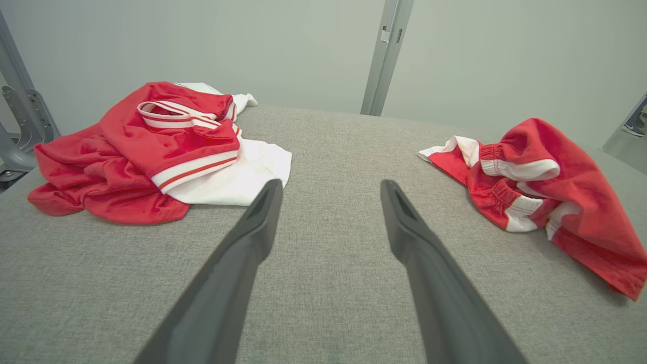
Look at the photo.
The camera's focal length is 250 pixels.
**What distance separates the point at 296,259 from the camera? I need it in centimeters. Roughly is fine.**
21 centimeters

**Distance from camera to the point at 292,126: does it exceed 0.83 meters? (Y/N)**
N

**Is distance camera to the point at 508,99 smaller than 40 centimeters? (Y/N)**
N

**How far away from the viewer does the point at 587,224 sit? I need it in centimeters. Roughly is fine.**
21 centimeters

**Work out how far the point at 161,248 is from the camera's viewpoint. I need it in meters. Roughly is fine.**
0.20 meters

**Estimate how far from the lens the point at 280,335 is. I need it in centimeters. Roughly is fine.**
16 centimeters

